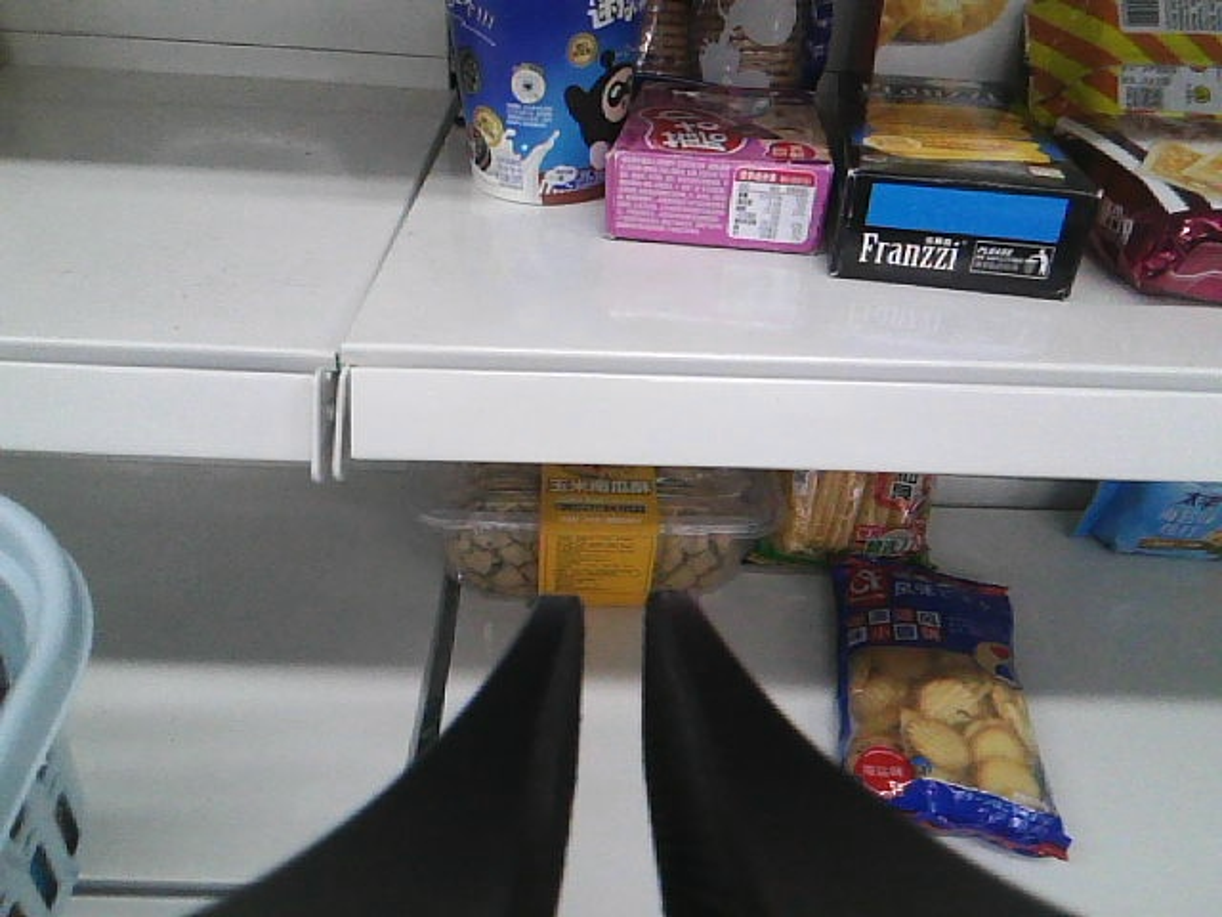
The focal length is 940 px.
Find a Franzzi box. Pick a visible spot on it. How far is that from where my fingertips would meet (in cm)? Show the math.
Where the fingertips would meet: at (614, 665), depth ≈ 12.0 cm
Franzzi box: at (953, 203), depth ≈ 33.2 cm
Ahead = object depth - fingertip depth = 33.2 - 12.0 = 21.2 cm
Right of the fingertips ≈ 11.8 cm
Down from the fingertips ≈ -10.9 cm
Distance = √(ahead² + right² + down²) = √(21.2² + 11.8² + (-10.9)²) = 26.6 cm
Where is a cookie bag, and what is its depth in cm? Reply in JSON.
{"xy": [946, 698], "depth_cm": 54.6}
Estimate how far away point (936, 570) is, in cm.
69.6
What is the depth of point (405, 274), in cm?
34.4
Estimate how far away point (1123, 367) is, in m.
0.296
